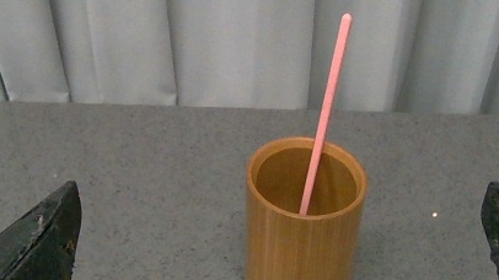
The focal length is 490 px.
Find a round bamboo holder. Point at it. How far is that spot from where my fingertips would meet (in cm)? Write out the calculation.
Where the fingertips would meet: pixel (270, 194), depth: about 10.0 cm
Round bamboo holder: pixel (305, 246), depth: about 31.3 cm
Forward = object depth - fingertip depth = 31.3 - 10.0 = 21.3 cm
Right of the fingertips: about 3.9 cm
Down from the fingertips: about 8.1 cm
Total distance = sqrt(forward^2 + right^2 + down^2) = sqrt(21.3^2 + 3.9^2 + 8.1^2) = 23.1 cm
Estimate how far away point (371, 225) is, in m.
0.463
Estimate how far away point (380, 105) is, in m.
0.633
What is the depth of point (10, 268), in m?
0.073
